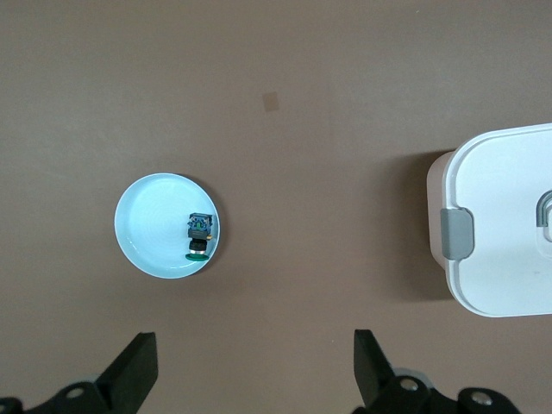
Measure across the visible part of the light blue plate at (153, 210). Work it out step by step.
True size ~ 18.3 cm
Edge pixels: (167, 173), (167, 278)
Size in pixels = 278 - 173 = 105 px
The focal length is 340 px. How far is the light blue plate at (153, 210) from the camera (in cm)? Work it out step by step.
Distance from the camera = focal length * true size / size in pixels = 340 * 18.3 / 105 = 59.3 cm
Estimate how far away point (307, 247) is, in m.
0.579
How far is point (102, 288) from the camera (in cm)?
61.5
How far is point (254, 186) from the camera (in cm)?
57.0
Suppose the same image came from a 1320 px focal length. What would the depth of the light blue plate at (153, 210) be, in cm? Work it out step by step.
Distance from the camera = focal length * true size / size in pixels = 1320 * 18.3 / 105 = 230.1 cm
